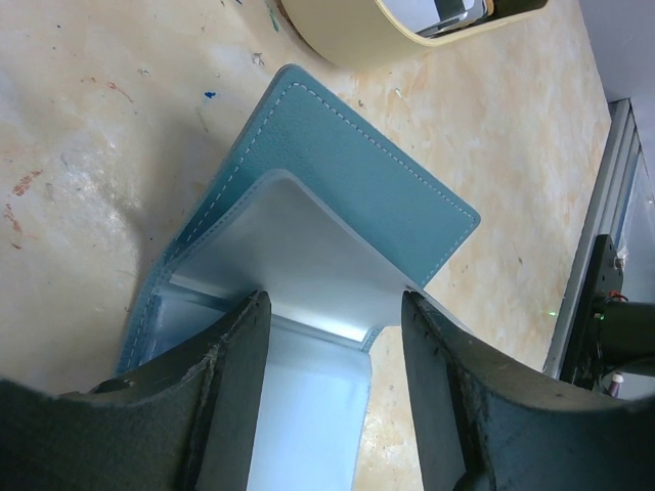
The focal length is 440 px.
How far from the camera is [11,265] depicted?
110 mm

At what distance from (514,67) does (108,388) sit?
33.3 centimetres

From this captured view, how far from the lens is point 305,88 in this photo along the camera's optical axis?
0.116 meters

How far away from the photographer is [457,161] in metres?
0.258

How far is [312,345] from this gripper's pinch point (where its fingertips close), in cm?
2.8

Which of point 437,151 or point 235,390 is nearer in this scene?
point 235,390

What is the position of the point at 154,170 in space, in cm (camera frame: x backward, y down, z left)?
(-13.5, -2.3, 5.3)

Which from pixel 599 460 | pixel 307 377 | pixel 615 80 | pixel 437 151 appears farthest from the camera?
pixel 615 80

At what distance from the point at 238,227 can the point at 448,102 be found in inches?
6.99

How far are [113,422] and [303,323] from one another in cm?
12.1

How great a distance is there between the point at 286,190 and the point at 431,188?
0.056 metres

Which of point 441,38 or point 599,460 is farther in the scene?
point 441,38

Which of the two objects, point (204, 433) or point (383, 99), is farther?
point (383, 99)

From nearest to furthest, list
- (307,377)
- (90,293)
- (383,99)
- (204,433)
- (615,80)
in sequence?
(204,433) → (90,293) → (307,377) → (383,99) → (615,80)

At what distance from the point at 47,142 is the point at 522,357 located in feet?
1.015

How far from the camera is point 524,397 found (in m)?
0.062

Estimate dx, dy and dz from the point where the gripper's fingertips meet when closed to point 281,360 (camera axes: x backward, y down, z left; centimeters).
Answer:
(-1.0, 2.2, 1.8)

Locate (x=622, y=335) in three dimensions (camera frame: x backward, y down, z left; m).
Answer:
(-0.362, 0.075, -0.246)

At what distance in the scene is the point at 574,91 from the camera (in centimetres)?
40.3

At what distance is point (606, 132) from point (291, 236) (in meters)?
0.482

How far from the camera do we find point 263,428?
0.152 metres

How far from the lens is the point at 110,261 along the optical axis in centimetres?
12.5

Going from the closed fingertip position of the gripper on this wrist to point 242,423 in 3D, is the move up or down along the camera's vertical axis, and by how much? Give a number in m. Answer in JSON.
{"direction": "down", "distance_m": 0.024}

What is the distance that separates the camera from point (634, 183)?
52.6cm

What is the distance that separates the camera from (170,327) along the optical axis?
5.24 inches

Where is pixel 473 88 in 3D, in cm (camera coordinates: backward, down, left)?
(-27.3, -9.8, -9.1)

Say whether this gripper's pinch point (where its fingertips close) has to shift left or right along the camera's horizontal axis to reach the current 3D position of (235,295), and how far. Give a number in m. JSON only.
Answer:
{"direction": "left", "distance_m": 0.032}
